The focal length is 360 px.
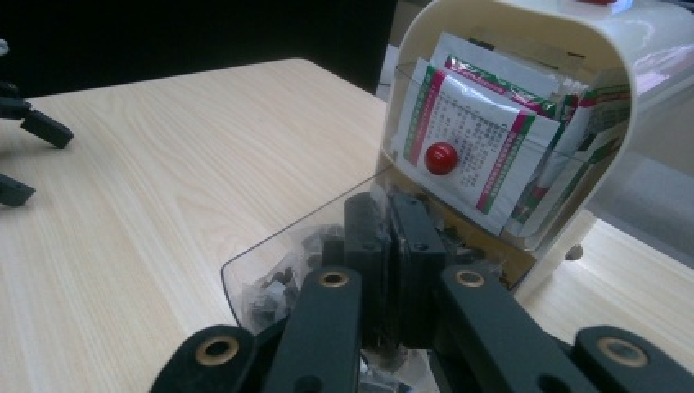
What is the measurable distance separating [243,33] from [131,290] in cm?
81.5

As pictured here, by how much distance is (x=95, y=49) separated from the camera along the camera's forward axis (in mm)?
714

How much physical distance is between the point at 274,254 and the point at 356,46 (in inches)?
44.47

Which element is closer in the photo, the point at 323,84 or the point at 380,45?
the point at 323,84

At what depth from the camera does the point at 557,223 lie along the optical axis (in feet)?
0.58

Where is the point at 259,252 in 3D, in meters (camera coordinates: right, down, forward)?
(-0.054, 0.035, 0.221)

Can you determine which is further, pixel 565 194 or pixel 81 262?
pixel 81 262

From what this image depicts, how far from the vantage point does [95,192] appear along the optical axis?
0.33 meters

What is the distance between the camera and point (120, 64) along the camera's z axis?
0.75 m

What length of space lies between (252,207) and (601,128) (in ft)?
0.91

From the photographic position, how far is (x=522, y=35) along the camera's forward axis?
0.609 ft

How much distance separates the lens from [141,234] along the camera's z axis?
29.8 cm

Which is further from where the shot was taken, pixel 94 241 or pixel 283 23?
pixel 283 23

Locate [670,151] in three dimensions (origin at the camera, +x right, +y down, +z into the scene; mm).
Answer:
(1058, -147, 1154)

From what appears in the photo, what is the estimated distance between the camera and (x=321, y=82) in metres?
0.59

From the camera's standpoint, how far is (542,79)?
17.3cm

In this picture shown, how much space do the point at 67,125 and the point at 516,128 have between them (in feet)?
1.54

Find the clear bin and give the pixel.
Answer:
(270, 272)
